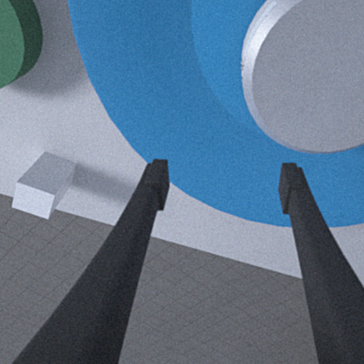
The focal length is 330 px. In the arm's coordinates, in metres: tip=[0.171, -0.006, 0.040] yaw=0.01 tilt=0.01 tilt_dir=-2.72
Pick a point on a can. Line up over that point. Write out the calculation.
Can: at (334, 60)
Where the gripper would land: (227, 104)
Error right in the image: about 0.046 m
Error up in the image: about 0.039 m
Image right, in the arm's axes = (cos(yaw), sin(yaw)) = (cos(0.01), sin(0.01)) = (1.000, 0.010)
Image up, in the arm's axes = (-sin(yaw), cos(yaw)) = (-0.010, 1.000)
Move = error right * image right + error up * image up = 0.046 * (1.000, 0.010) + 0.039 * (-0.010, 1.000) = (0.046, 0.039) m
New position = tip + move = (0.171, -0.006) + (0.046, 0.039) = (0.217, 0.033) m
Length of the move = sqrt(0.046^2 + 0.039^2) = 0.060 m
Lined up before the move (within 0.02 m)? 0.060 >= 0.02, so no
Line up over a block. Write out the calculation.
Block: at (44, 185)
Where the gripper would land: (227, 104)
Error right in the image: about -0.108 m
Error up in the image: about -0.045 m
Image right, in the arm's axes = (cos(yaw), sin(yaw)) = (cos(0.01), sin(0.01)) = (1.000, 0.010)
Image up, in the arm's axes = (-sin(yaw), cos(yaw)) = (-0.010, 1.000)
Move = error right * image right + error up * image up = -0.108 * (1.000, 0.010) + (-0.045) * (-0.010, 1.000) = (-0.108, -0.046) m
New position = tip + move = (0.171, -0.006) + (-0.108, -0.046) = (0.063, -0.052) m
Length of the move = sqrt((-0.108)^2 + (-0.046)^2) = 0.117 m
Lined up before the move (within 0.02 m)? 0.117 >= 0.02, so no
